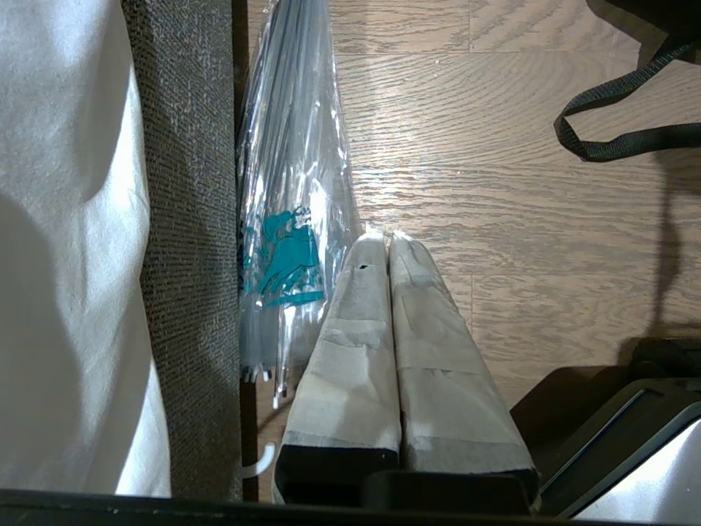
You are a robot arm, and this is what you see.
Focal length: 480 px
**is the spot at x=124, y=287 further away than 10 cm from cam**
yes

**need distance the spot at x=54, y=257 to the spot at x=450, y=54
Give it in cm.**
approx. 50.9 cm

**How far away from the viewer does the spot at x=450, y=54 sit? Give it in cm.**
approx. 56.9 cm

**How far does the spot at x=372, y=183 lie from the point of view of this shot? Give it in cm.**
approx. 57.6 cm

